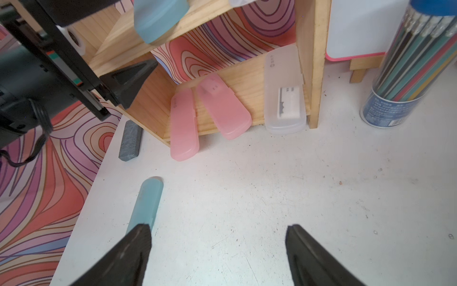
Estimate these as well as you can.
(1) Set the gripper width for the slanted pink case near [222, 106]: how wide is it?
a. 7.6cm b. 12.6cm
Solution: a
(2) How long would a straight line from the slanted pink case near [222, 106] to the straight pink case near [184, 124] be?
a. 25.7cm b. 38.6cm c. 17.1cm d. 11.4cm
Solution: d
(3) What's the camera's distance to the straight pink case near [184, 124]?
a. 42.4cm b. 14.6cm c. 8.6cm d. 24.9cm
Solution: a
